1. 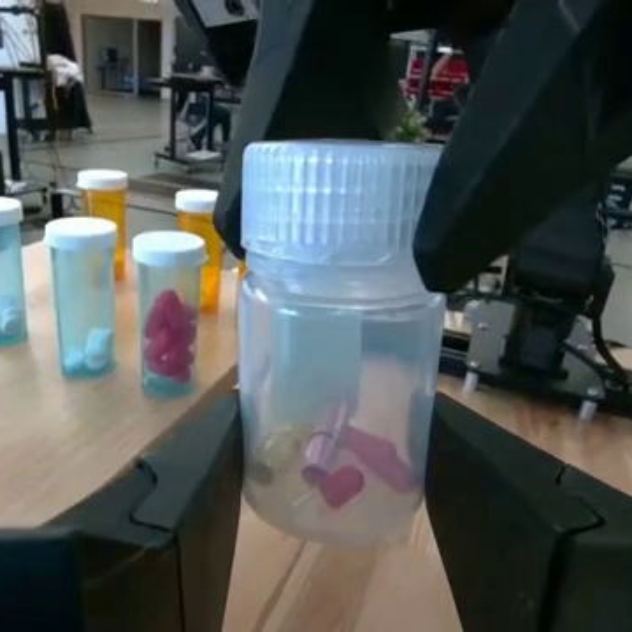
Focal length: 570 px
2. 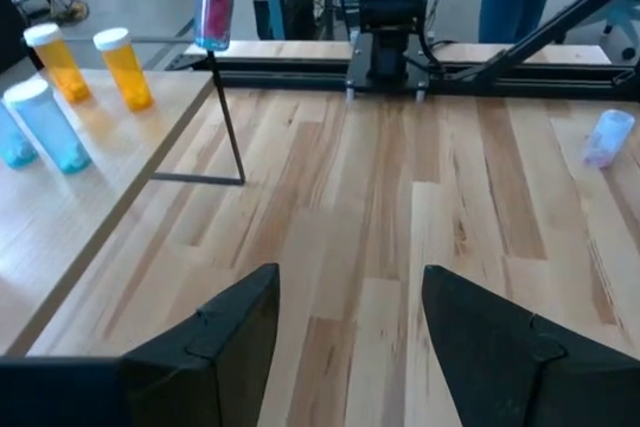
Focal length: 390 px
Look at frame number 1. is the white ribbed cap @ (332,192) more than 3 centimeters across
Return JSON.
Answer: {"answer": false}
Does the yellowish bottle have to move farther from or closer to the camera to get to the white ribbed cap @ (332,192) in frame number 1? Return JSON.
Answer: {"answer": "closer"}
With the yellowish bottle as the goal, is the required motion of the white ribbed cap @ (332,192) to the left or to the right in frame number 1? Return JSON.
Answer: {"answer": "left"}
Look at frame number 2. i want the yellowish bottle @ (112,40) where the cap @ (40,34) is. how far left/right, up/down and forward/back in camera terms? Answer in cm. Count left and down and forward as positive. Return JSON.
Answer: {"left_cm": 6.7, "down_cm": -1.2, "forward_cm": 1.5}
